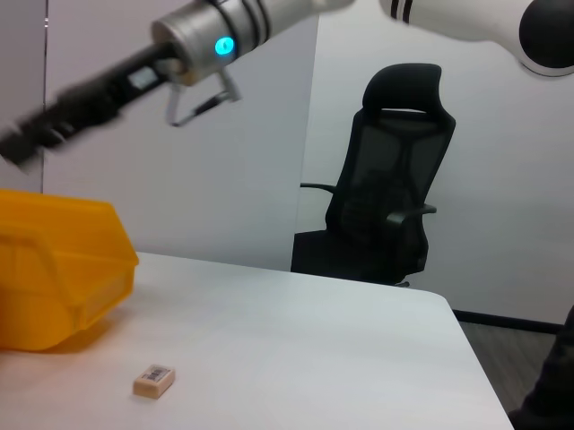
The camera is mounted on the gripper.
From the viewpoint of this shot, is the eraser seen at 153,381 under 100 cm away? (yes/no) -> yes
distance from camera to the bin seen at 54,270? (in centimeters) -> 46 cm
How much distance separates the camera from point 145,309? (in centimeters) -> 62 cm
